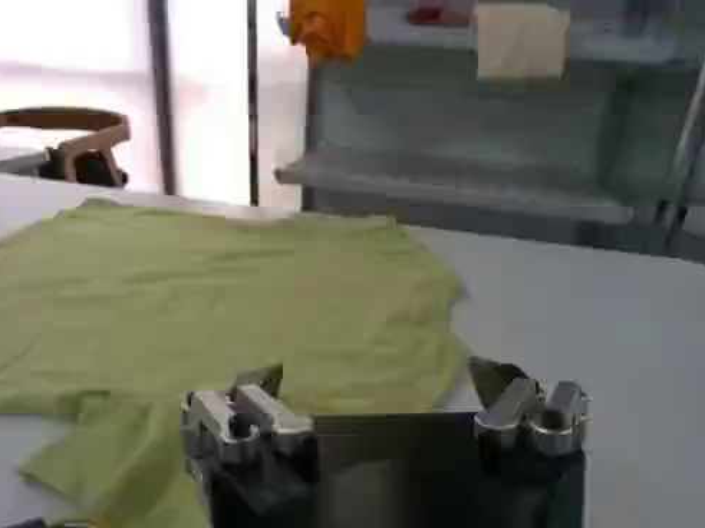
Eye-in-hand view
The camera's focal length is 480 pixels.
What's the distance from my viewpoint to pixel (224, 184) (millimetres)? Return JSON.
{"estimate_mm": 1999}
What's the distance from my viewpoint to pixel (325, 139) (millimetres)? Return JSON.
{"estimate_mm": 1594}
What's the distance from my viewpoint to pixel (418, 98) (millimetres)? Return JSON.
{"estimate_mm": 1485}
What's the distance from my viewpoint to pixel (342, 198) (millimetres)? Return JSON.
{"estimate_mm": 1618}
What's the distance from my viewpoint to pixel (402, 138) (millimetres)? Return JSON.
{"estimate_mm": 1540}
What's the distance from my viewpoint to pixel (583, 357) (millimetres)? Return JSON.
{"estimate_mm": 387}
